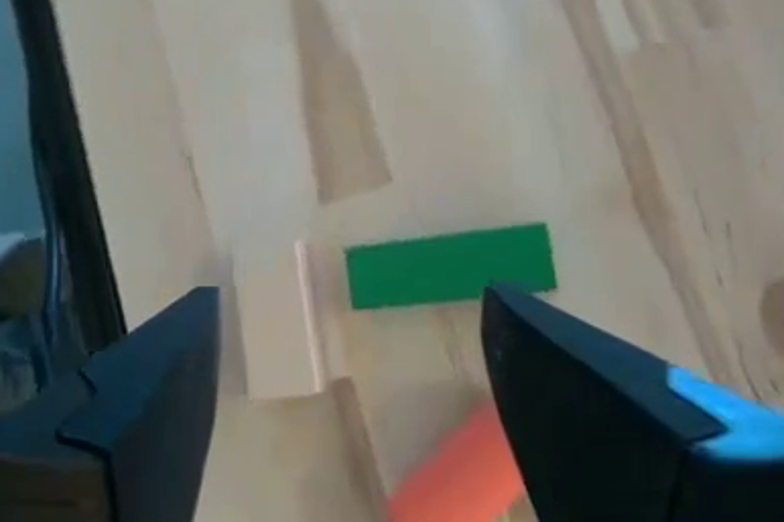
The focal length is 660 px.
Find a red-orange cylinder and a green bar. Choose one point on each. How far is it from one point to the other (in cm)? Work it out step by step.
Red-orange cylinder: pixel (460, 480), depth ≈ 22.7 cm
Green bar: pixel (449, 267), depth ≈ 24.6 cm
Difference across the image ≈ 7.2 cm
Depth difference = 24.6 - 22.7 = 1.9 cm
Straight-line distance = √(difference across the image² + depth difference²) = √(7.2² + 1.9²) = 7.4 cm
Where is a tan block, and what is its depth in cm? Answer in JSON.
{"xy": [279, 319], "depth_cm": 26.4}
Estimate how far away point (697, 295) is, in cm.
23.4
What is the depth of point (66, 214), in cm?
30.8
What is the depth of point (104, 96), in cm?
31.0
